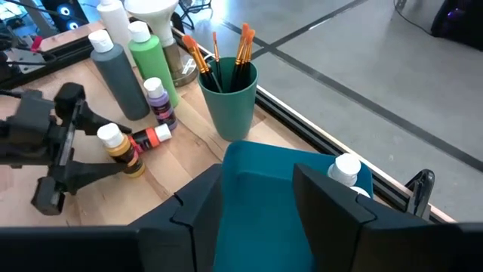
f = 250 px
Question: which one closer to gripper, the teal cup or the green bottle at (155, 64)?
Answer: teal cup

Question: How far is the fingertip position from the dark grey bottle at (117, 75) in centimeters? Just the number.
Answer: 37.3

